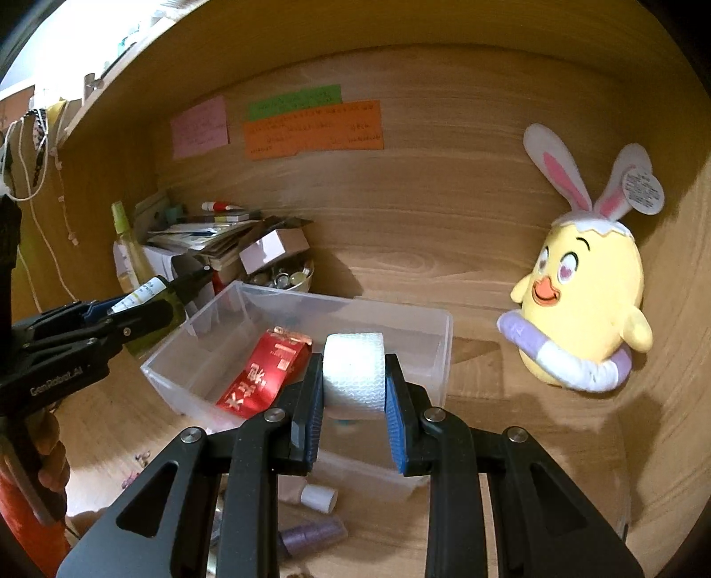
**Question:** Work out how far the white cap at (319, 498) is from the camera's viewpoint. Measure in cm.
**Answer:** 15.9 centimeters.

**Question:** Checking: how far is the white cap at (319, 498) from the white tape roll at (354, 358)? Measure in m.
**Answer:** 0.136 meters.

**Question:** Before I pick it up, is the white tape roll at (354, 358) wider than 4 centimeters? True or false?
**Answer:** False.

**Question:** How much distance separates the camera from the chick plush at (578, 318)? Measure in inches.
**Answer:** 6.8 inches.

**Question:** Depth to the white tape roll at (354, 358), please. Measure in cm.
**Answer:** 10.8 centimeters.

